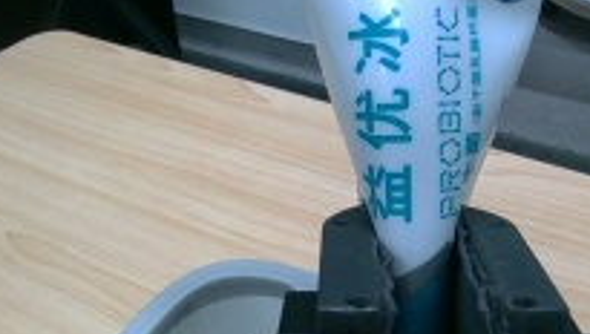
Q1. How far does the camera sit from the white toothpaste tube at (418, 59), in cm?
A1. 8

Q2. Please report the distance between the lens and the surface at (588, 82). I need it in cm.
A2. 151

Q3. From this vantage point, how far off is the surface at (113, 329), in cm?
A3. 29

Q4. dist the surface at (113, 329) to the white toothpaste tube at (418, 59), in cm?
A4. 24

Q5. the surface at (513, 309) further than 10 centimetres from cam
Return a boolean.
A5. false

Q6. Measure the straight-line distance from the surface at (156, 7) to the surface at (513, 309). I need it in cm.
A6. 148

